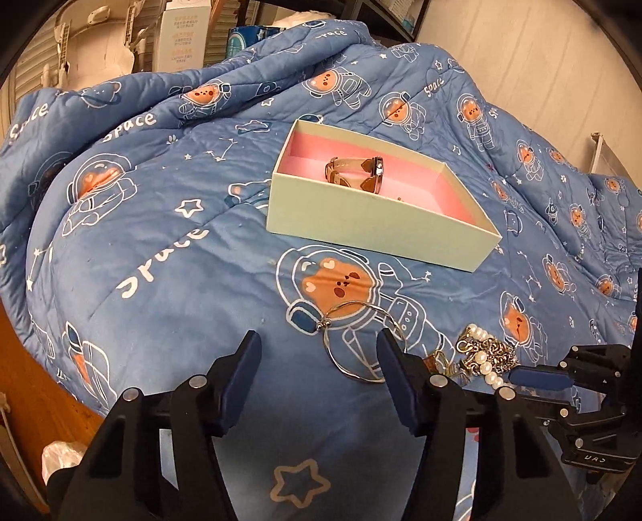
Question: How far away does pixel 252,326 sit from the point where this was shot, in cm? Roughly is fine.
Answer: 13 cm

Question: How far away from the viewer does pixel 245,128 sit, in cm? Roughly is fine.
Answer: 30 cm

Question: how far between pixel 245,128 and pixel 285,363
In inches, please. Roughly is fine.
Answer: 13 in

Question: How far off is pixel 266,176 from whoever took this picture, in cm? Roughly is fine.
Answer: 23 cm

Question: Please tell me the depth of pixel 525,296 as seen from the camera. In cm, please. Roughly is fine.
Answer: 23 cm

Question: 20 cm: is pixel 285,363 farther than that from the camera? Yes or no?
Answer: no

